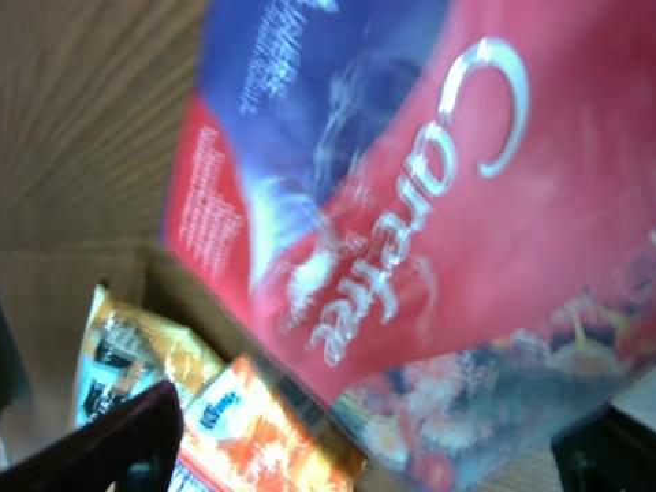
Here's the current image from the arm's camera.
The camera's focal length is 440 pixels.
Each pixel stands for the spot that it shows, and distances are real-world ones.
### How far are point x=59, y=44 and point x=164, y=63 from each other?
3.9 in.

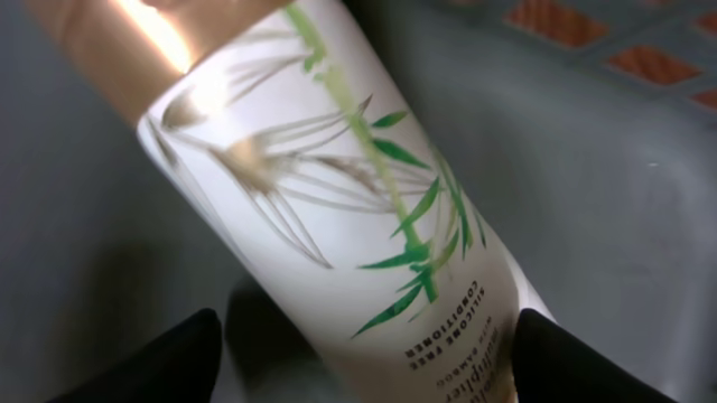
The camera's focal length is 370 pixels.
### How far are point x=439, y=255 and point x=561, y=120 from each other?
3.3 in.

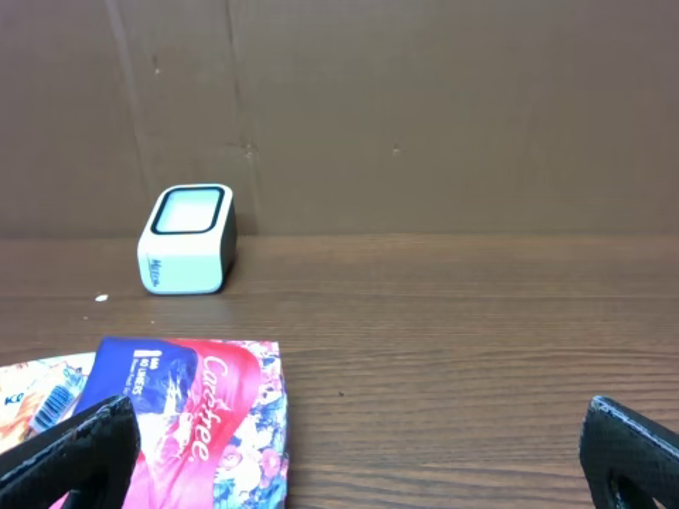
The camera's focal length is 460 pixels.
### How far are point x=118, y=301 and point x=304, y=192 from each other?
10.5 in.

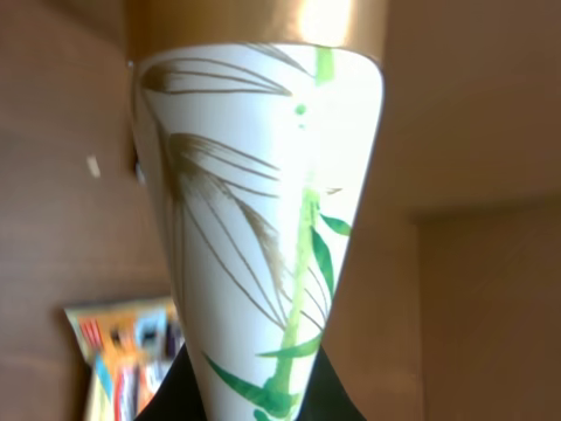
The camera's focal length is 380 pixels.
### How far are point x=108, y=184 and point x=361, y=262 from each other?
21.4 in.

